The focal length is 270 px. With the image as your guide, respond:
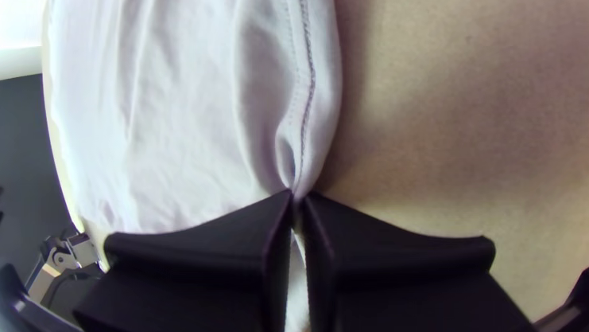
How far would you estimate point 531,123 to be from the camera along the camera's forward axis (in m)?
0.064

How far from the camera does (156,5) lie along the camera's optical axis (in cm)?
12.9

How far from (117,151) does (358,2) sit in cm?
22.9

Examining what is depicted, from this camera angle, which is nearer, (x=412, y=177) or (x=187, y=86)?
(x=412, y=177)

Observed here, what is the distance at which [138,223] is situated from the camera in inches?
8.39

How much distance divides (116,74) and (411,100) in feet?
0.677

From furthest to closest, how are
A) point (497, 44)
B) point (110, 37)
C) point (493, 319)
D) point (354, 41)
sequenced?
point (110, 37) → point (354, 41) → point (497, 44) → point (493, 319)

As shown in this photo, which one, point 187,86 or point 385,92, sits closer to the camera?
point 385,92

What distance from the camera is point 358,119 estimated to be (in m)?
0.096

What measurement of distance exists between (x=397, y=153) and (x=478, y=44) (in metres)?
0.048

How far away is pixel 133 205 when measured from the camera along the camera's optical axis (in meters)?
0.213

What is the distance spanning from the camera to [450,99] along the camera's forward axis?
7.7cm

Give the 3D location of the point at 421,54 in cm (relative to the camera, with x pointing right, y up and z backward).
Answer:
(4.2, 3.5, -7.7)

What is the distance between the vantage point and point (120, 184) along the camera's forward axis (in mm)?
225

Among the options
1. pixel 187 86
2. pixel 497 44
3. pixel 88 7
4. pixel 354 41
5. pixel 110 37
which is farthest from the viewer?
pixel 88 7

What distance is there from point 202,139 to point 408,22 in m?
0.112

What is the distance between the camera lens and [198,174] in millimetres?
149

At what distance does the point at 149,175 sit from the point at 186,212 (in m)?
0.045

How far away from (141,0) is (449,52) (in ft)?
0.609

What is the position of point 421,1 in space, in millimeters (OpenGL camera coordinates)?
(42, 52, -71)

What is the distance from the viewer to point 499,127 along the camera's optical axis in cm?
7.1

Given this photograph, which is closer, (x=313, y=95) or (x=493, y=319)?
(x=493, y=319)

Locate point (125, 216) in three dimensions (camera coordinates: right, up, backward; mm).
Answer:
(-172, -57, -239)
